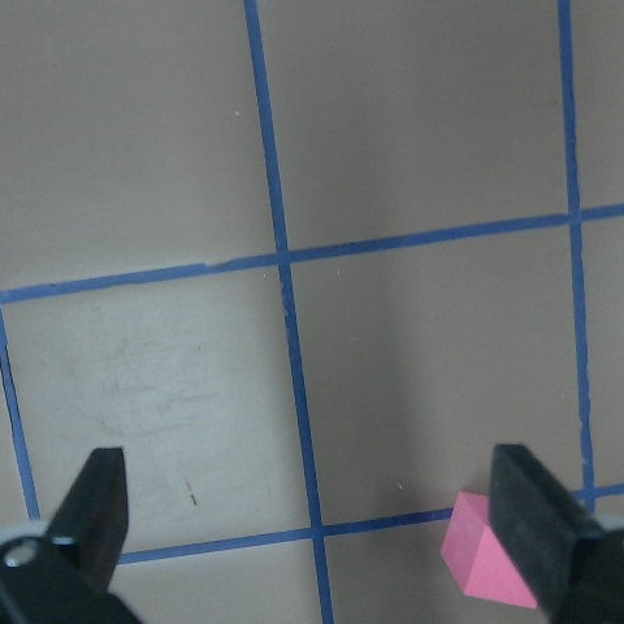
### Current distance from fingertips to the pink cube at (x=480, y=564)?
373 mm

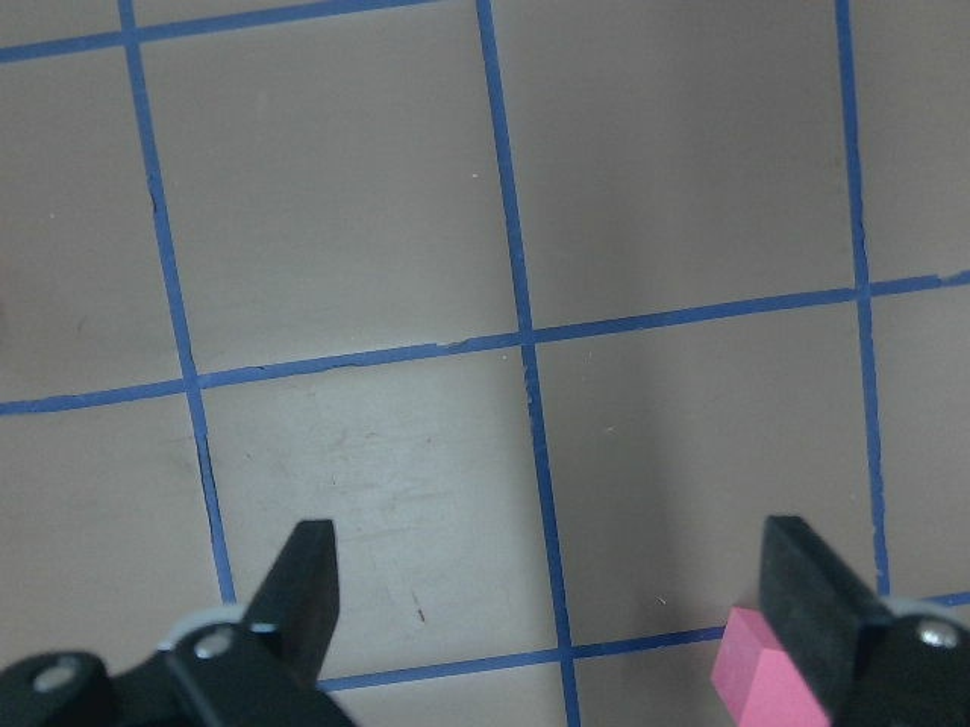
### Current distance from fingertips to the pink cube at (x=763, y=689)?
385 mm

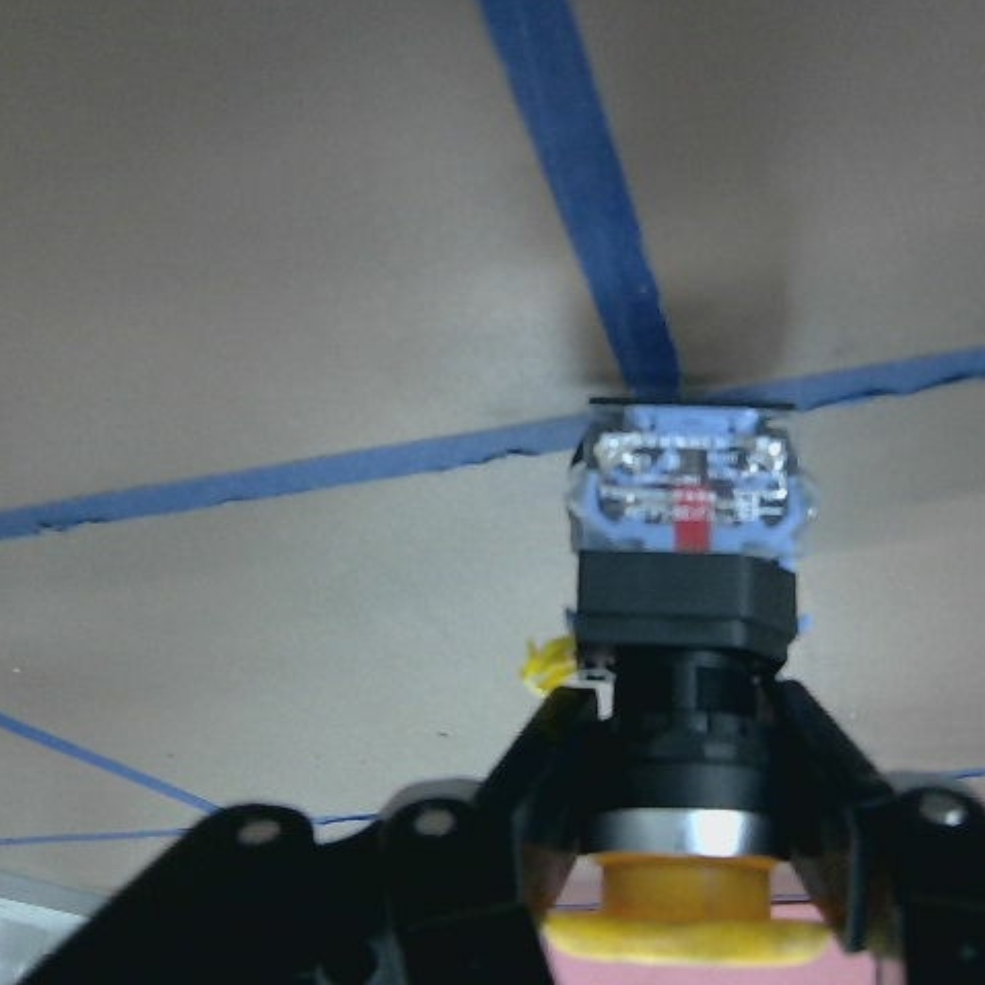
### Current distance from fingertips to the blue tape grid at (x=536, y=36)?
104 mm

